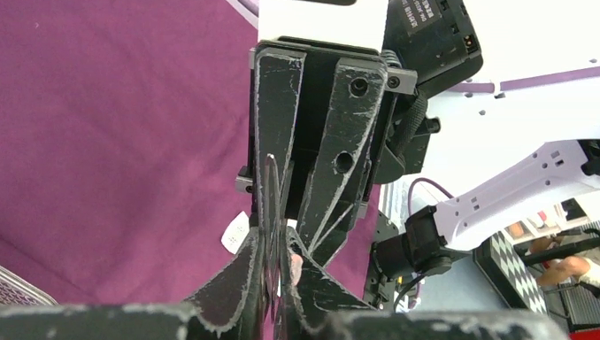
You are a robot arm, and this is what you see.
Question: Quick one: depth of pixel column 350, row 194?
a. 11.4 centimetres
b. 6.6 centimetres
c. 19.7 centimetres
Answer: c.

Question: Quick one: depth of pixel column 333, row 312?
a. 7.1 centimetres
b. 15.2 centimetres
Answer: a.

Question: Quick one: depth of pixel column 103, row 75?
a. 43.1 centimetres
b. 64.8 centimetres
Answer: a.

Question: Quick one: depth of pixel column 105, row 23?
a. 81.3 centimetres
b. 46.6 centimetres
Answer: b.

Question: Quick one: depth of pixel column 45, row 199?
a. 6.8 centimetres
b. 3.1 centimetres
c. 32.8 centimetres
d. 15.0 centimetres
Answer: c.

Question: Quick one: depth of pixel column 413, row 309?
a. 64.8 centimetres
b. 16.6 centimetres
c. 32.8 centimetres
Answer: a.

